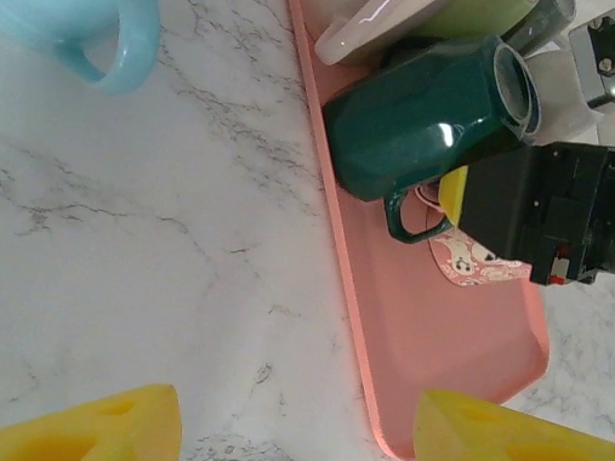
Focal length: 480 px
The vertical direction in the image that takes the gripper away from the mug is down.
Horizontal direction the mug must be moved in the image to align with the gripper: left.
The way the mug must go, vertically in the frame, to land at the pink tray seen at (442,339) is down.
